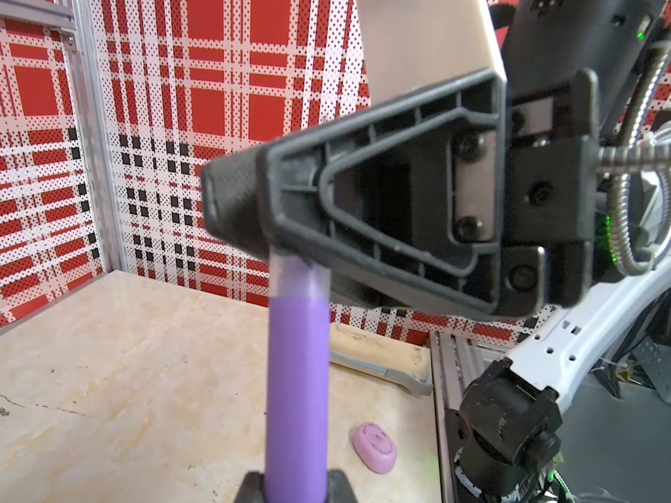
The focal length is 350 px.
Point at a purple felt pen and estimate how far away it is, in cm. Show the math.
Position in the image: (294, 483)
Edge pixels: (267, 429), (327, 430)
Span in pixels = √((327 - 267)² + (430 - 429)²) = 60 px
Physical span ≈ 1.2 cm
Depth = focal length × physical span / span in pixels = 350 × 1.2 / 60 = 7.0 cm
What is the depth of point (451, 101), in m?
0.09
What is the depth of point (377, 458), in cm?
41.5
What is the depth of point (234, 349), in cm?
59.9
